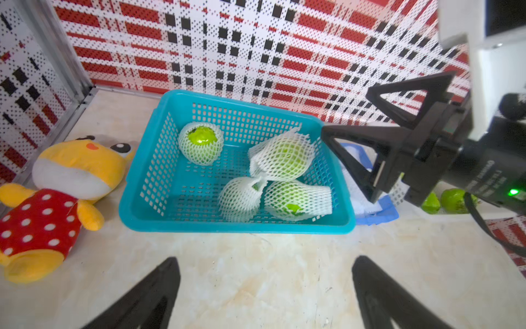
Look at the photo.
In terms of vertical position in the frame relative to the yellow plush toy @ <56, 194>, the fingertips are further down.
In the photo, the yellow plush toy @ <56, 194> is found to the left of the gripper.
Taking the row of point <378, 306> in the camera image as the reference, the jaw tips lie above it.
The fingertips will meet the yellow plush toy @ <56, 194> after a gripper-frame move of 28.5 cm left, 6.2 cm down and 14.4 cm forward.
